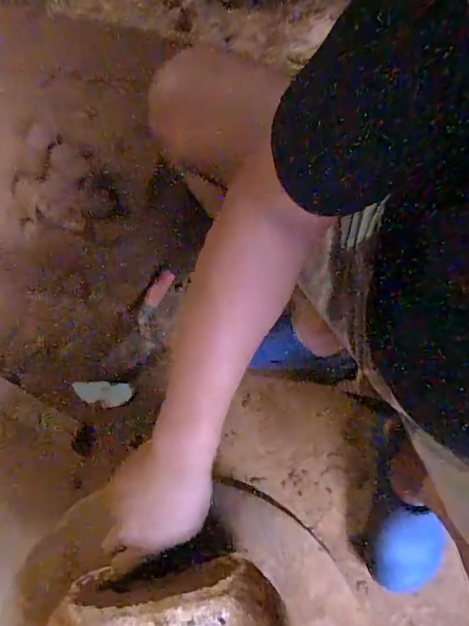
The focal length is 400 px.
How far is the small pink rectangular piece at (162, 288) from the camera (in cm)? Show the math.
Opposite edges: (172, 272), (147, 304)
Physical size ≈ 7.6 cm
Apparent size = √((172 - 147)² + (304 - 272)²) = 41 px
Distance = focal length × physical size / apparent size = 400 × 7.6 / 41 = 74.1 cm
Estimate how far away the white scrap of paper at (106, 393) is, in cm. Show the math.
Opposite edges: (74, 392), (134, 392)
Physical size ≈ 11.1 cm
Apparent size = 134 - 74 = 60 px
Distance = focal length × physical size / apparent size = 400 × 11.1 / 60 = 74.0 cm
